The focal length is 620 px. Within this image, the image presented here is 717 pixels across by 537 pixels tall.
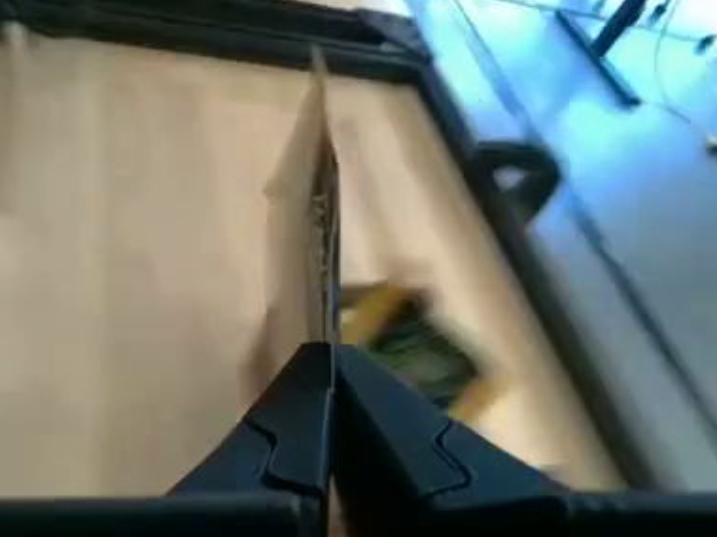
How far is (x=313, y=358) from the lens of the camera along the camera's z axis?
0.318ft

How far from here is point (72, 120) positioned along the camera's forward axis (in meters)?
0.35

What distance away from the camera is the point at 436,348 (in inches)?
9.76

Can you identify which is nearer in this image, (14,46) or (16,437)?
(16,437)

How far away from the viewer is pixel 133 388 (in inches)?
10.36

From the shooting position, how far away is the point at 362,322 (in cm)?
25.4

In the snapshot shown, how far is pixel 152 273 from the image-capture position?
0.31 m

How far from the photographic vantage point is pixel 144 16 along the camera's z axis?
426 mm

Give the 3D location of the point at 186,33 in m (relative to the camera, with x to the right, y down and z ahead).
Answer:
(-0.126, -0.173, 0.435)

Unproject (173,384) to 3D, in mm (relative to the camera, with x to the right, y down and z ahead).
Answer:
(-85, 53, 272)

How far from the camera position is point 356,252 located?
375 mm

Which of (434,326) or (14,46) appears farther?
(14,46)

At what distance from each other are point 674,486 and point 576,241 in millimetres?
1896

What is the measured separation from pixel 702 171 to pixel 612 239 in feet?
2.85

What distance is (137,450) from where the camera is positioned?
0.25 metres

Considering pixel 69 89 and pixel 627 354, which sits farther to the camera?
pixel 627 354

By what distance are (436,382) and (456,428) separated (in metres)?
0.17

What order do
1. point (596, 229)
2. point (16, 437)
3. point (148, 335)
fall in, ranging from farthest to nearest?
point (596, 229)
point (148, 335)
point (16, 437)

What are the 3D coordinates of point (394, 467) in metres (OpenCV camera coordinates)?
(0.004, 0.021, 0.066)

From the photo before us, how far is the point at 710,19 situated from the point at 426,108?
382.9 centimetres

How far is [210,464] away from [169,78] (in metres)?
0.40

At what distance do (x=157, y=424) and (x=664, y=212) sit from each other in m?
2.52

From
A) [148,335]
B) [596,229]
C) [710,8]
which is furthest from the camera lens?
[710,8]
